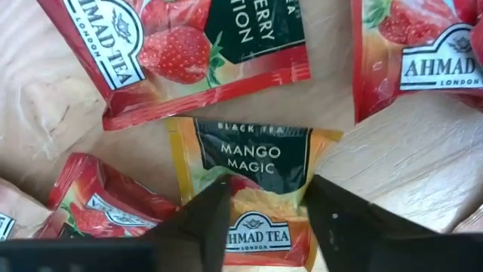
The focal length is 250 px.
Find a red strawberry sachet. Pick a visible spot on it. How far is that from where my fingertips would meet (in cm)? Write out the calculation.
Where the fingertips would meet: at (266, 181), depth ≈ 11.0 cm
Red strawberry sachet: at (176, 55), depth ≈ 7.5 cm
Ahead = object depth - fingertip depth = 7.5 - 11.0 = -3.5 cm
Right of the fingertips ≈ -3.1 cm
Down from the fingertips ≈ -4.5 cm
Total distance = √(ahead² + right² + down²) = √((-3.5)² + (-3.1)² + (-4.5)²) = 6.5 cm
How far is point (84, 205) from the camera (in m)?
0.094
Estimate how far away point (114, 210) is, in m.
0.093
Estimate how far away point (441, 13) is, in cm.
6.7
